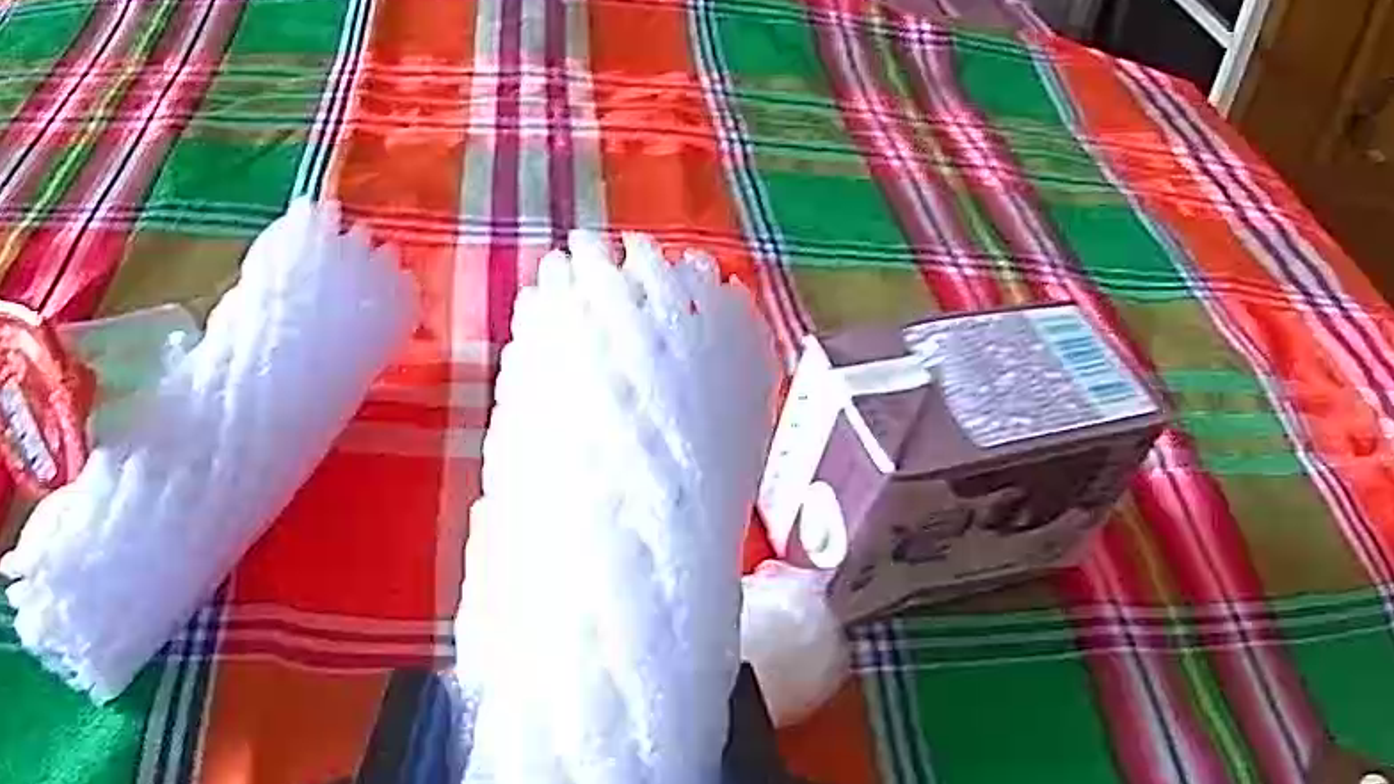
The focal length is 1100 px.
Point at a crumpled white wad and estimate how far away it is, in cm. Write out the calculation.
Position in the image: (792, 644)
Edges: (763, 562), (817, 709)
Size in the image = √((817 - 763)² + (709 - 562)²) = 157 px
Physical size ≈ 2.9 cm
Distance = focal length · physical size / size in the image = 1100 · 2.9 / 157 = 20.3 cm
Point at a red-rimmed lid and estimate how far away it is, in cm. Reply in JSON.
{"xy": [34, 393], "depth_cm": 19.7}
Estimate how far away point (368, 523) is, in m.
0.225
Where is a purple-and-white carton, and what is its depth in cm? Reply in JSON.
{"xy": [971, 456], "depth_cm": 18.3}
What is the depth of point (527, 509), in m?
0.118
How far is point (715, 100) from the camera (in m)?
0.384
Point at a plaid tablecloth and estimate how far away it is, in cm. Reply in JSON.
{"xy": [1026, 185], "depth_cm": 37.0}
